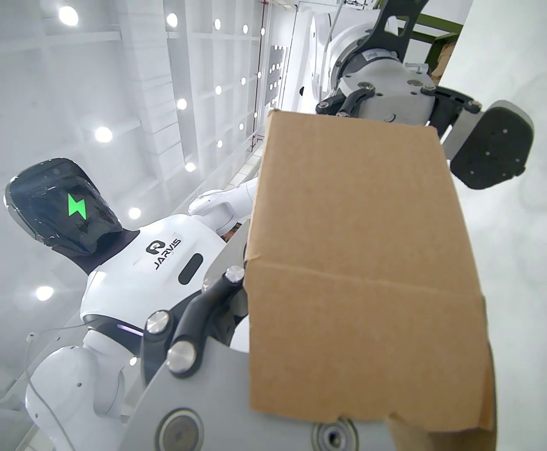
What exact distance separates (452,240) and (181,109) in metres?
5.807

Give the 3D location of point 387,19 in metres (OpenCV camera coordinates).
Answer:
(0.101, -0.164, 0.154)

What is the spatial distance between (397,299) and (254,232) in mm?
45

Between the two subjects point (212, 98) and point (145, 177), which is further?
point (212, 98)

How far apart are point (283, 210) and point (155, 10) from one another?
5.544 meters

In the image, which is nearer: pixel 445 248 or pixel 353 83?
pixel 445 248

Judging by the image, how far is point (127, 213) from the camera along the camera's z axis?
4249 mm

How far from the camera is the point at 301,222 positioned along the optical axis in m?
0.067

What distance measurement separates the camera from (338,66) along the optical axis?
0.199 meters

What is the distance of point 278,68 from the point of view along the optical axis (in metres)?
6.347

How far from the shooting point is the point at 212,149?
5911 mm

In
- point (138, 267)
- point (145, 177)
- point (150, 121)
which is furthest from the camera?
point (145, 177)

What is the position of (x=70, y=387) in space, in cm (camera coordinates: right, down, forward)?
(-28.5, 24.9, 25.9)

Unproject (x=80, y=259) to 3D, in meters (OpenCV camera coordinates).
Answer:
(-0.413, 0.097, 0.429)

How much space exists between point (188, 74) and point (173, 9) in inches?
46.93

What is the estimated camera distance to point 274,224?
2.60 inches

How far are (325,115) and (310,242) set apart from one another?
0.067 meters

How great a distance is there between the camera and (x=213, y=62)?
498.7 centimetres

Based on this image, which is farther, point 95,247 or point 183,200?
point 183,200

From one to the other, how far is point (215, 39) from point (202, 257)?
6.321 m

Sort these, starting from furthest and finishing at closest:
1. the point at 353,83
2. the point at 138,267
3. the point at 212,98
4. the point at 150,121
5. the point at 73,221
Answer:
the point at 212,98 > the point at 150,121 > the point at 73,221 > the point at 138,267 > the point at 353,83

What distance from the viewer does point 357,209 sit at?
0.227 feet

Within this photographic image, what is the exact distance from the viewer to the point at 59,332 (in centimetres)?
315.3
